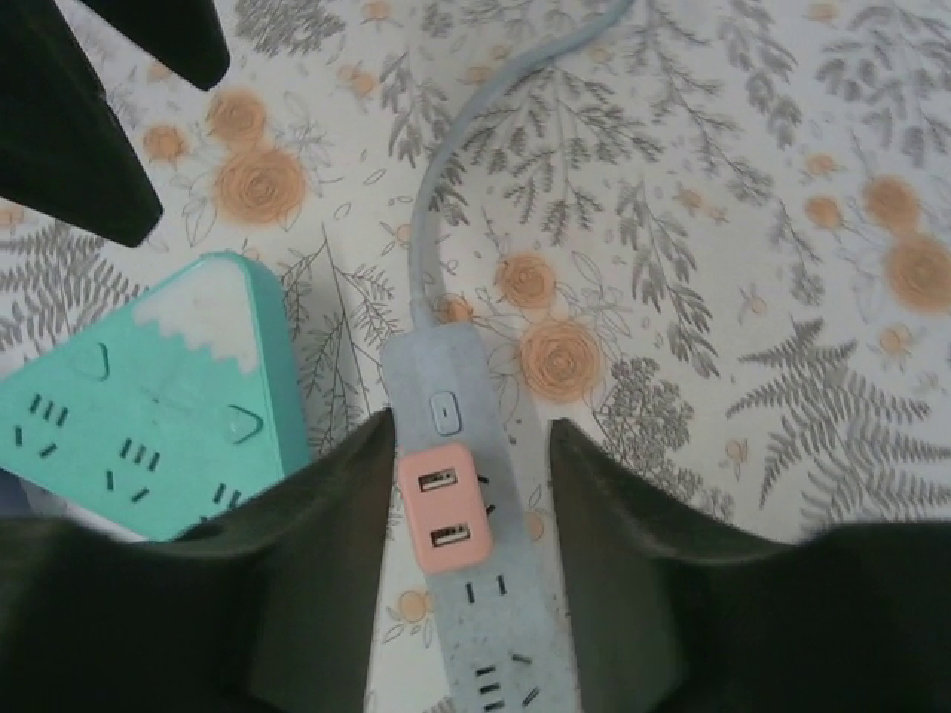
Compared with the jaws, the pale grey power strip located at (x=507, y=654) is off to the right.
The distance from the fingertips to the plug located at (x=448, y=519) is 54 mm.
The camera's distance to the pale grey power strip located at (x=507, y=654) comes out to 223 mm.
